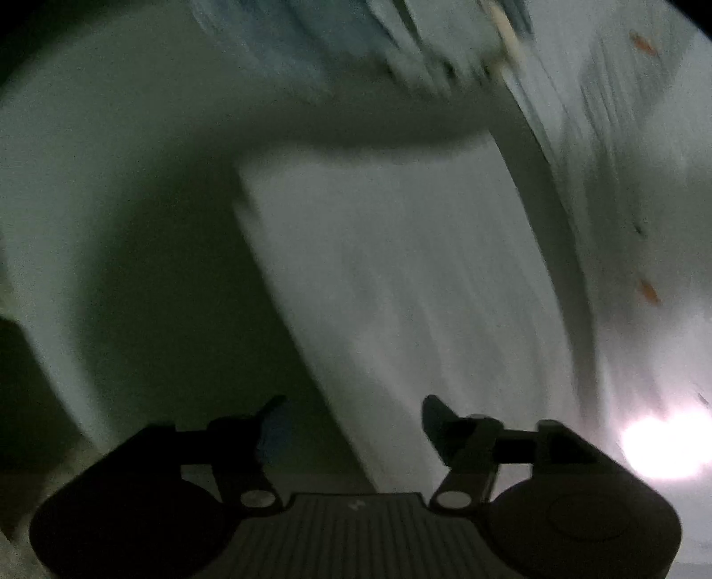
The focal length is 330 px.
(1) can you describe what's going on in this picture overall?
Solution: it's a dim, blurry view past a dark gripper, looking at a pale piece of cloth lying on a grey-green surface. there's a bunched pile of bluish and pale fabric at the top, and whitish material with small orange marks on the right. a bright glare shows up near the lower right.
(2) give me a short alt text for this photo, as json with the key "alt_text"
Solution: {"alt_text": "dim, blurry view past a black gripper of a pale cloth on a grey-green surface"}
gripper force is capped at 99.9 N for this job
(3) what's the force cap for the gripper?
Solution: 99.9 N
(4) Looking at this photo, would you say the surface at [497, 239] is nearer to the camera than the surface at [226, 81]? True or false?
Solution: false
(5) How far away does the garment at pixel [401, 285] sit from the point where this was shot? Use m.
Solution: 0.240 m
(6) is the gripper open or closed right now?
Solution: it's open
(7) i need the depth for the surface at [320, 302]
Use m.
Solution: 0.204 m
